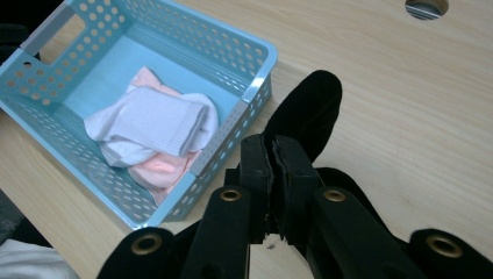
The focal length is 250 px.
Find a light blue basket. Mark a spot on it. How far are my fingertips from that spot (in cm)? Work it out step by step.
Where the fingertips would meet: at (266, 154), depth ≈ 11.2 cm
Light blue basket: at (207, 58), depth ≈ 34.6 cm
Forward = object depth − fingertip depth = 34.6 − 11.2 = 23.4 cm
Right of the fingertips ≈ -6.2 cm
Down from the fingertips ≈ -11.7 cm
Straight-line distance = √(forward² + right² + down²) = √(23.4² + (-6.2)² + (-11.7)²) = 26.9 cm
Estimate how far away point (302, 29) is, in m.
0.345
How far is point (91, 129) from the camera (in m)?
0.308
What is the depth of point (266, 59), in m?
0.240
